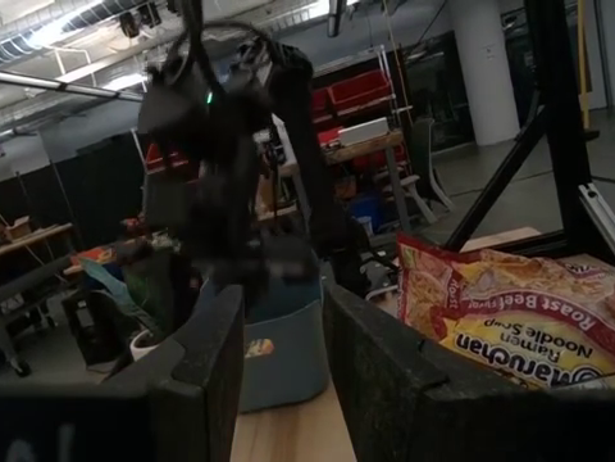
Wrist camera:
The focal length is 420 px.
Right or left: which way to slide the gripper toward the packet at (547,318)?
Right.
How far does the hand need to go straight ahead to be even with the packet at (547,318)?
Roughly 16.2 centimeters.
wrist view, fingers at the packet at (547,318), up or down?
Down.
